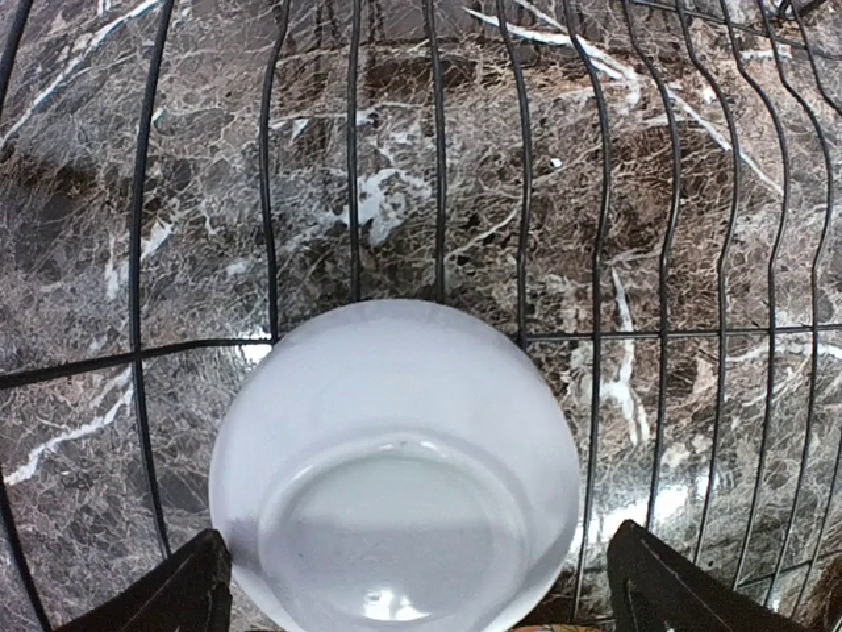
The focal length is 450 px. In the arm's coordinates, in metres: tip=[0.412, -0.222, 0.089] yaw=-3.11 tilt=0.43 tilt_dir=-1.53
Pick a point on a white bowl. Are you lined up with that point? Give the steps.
White bowl: at (396, 468)
Spot straight below the gripper: (421, 557)
Gap right in the image ~ -0.004 m
Gap up in the image ~ 0.024 m
Image right, in the arm's axes = (cos(yaw), sin(yaw)) = (cos(-3.11), sin(-3.11)) = (-1.000, -0.032)
Image up, in the arm's axes = (-sin(yaw), cos(yaw)) = (0.032, -1.000)
Move = gap right * image right + gap up * image up = -0.004 * (-1.000, -0.032) + 0.024 * (0.032, -1.000) = (0.005, -0.024) m
New position = tip + move = (0.412, -0.222) + (0.005, -0.024) = (0.417, -0.246) m
Length of the move = sqrt(0.005**2 + (-0.024)**2) = 0.025 m
Lined up (within 0.02 m)? 0.025 >= 0.02, so no
